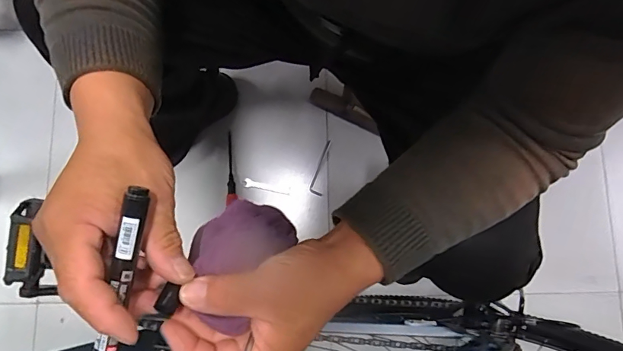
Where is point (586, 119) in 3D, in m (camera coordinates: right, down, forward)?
(0.209, -0.042, 0.321)

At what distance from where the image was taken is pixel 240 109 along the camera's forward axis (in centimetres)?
92.0

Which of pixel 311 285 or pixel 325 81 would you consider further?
pixel 325 81

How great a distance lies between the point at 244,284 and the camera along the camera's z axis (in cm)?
29.0

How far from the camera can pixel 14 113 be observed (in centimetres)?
100.4

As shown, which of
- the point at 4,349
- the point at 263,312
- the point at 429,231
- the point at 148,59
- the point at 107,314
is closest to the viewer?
the point at 107,314

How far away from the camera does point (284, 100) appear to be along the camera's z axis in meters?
0.93

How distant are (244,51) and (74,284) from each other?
48.1 cm

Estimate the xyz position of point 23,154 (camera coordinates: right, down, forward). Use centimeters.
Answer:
(-63.2, -4.7, 95.1)

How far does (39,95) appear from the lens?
0.97 m

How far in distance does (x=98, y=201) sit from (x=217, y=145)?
0.66m

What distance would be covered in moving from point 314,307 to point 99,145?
0.18 metres

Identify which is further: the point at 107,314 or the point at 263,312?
the point at 263,312

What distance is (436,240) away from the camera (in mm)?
333

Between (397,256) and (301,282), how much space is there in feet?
0.26

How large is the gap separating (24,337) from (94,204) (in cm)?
79.2

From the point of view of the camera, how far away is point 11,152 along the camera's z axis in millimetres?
964

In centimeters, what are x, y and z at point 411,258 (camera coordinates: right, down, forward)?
(7.9, 6.5, 33.6)

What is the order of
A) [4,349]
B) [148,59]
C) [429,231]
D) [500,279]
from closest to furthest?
[429,231], [148,59], [500,279], [4,349]

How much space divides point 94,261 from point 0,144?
0.94 m

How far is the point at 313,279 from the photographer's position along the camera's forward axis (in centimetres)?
29.1

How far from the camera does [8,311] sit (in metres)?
0.88

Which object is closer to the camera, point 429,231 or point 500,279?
point 429,231
